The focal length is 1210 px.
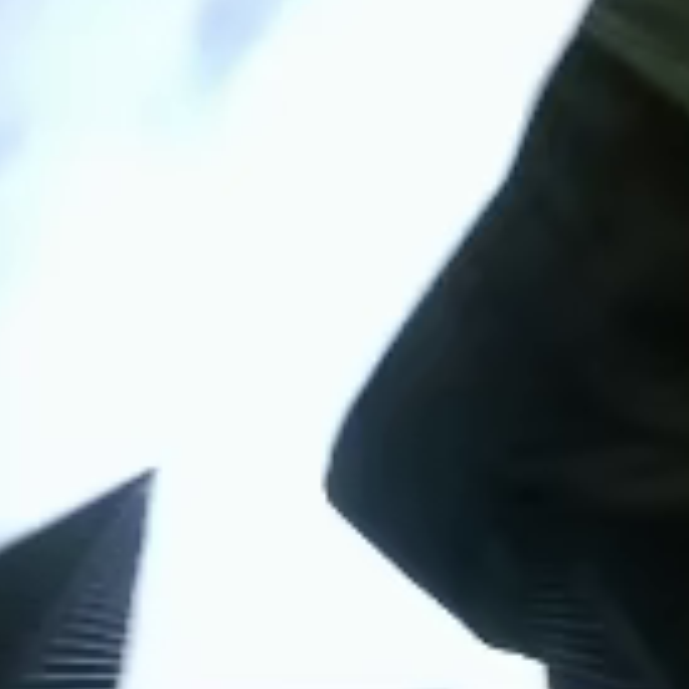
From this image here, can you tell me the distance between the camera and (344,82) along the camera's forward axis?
1.199ft

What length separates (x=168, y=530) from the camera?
1.168 feet

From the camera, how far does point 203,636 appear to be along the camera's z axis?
34.6 cm

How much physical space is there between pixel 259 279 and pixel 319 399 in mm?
43

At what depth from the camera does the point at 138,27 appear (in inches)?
15.52

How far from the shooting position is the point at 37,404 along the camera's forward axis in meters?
0.382

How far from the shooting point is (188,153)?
38.0cm

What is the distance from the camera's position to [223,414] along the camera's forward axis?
1.177ft

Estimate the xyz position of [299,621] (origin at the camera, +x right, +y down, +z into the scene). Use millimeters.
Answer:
(-13, 77, 338)

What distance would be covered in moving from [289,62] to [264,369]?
0.097 metres

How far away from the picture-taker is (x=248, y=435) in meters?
0.355

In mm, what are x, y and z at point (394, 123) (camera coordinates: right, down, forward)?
(15, -66, 357)

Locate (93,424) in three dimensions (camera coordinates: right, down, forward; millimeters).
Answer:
(-78, 25, 374)

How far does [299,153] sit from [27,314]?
0.104 meters

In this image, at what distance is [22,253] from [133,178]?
0.150 ft

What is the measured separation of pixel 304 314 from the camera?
14.02 inches

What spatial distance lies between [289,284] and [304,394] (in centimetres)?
3.4

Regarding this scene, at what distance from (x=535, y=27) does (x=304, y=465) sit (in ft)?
0.469
